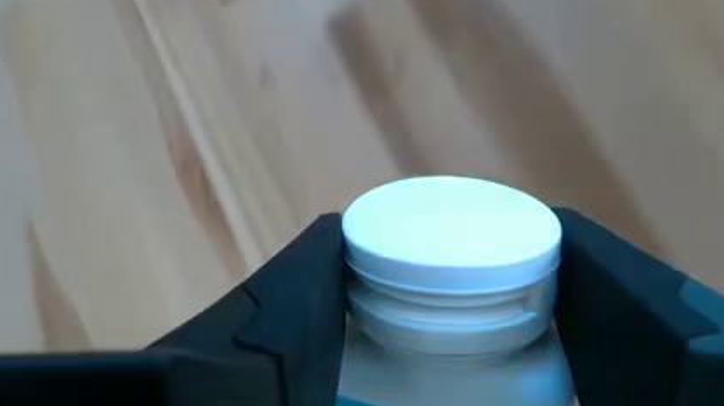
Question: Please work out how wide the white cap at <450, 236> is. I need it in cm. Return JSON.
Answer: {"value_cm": 3.3}

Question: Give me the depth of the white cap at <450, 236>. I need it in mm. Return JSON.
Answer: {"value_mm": 94}

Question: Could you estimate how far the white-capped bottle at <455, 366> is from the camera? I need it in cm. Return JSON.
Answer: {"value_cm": 8.9}

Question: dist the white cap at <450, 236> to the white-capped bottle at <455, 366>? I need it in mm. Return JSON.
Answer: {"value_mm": 20}

